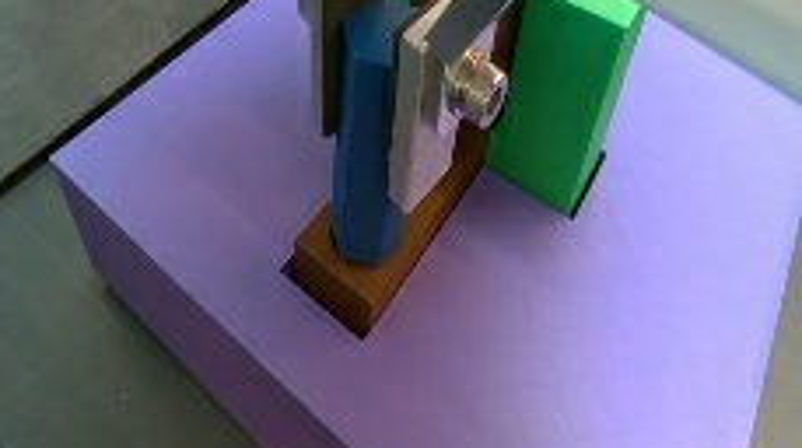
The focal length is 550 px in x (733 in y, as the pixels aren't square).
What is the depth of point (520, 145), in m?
0.189
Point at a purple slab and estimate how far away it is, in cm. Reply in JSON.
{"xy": [541, 442], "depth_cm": 14.7}
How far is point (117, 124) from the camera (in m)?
0.217
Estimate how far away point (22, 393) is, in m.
0.218
